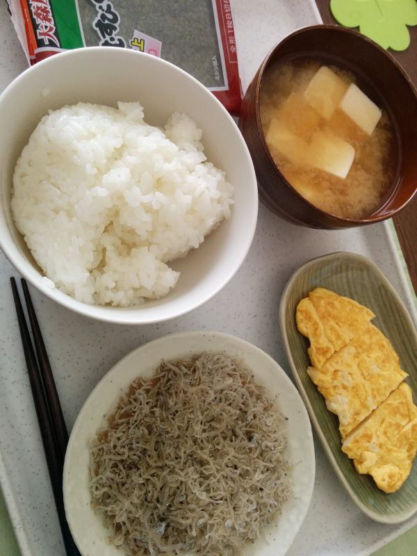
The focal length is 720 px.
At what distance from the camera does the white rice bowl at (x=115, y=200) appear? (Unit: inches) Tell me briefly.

The distance between the lens and the white rice bowl at (x=115, y=200) is 13.2 inches.

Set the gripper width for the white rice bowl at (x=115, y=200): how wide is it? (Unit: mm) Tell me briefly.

For the white rice bowl at (x=115, y=200), the width is 105 millimeters.

